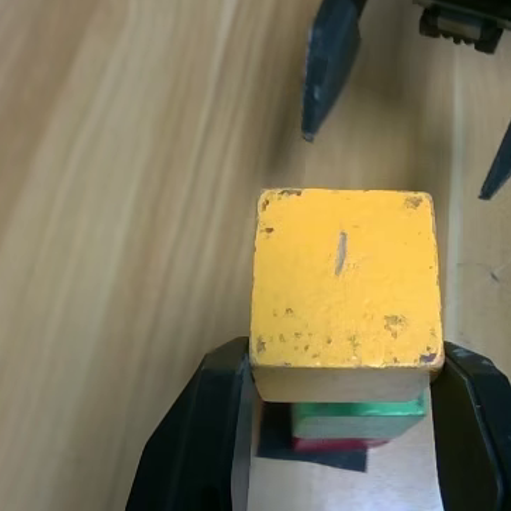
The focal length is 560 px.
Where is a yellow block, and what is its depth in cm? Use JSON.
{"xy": [348, 327], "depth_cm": 10.0}
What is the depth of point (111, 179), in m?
0.284
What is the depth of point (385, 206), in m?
0.109
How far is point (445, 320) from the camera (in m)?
0.271
